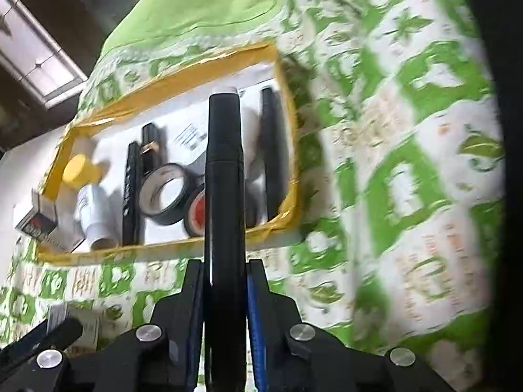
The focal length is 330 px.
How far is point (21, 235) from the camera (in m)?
0.381
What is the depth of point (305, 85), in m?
0.299
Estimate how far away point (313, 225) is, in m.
0.227
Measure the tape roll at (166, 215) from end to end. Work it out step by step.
Physical span ~ 5.9 cm
Edge pixels: (155, 222), (175, 164)
Apparent span = sqrt((175 - 155)**2 + (222 - 164)**2) = 61 px
